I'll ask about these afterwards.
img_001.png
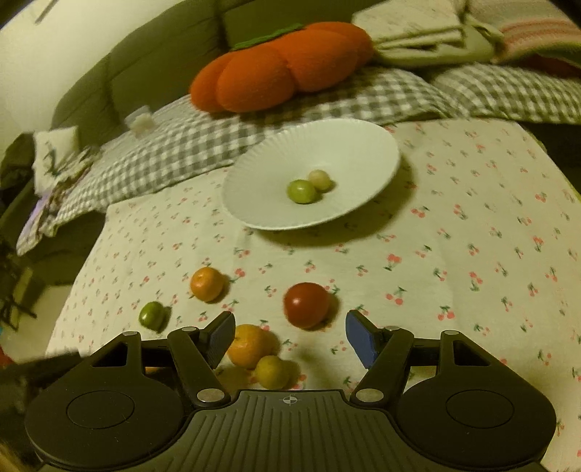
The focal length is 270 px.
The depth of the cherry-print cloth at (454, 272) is 19.9 cm.
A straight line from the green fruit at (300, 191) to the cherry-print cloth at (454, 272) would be 17.9 cm long.
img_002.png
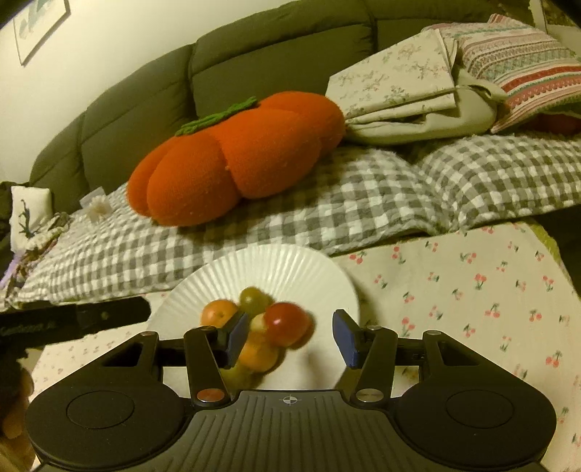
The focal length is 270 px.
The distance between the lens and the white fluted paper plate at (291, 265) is 27.6 cm.
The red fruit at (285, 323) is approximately 3.7 cm in width.
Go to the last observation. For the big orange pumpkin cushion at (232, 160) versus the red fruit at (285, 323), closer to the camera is the red fruit.
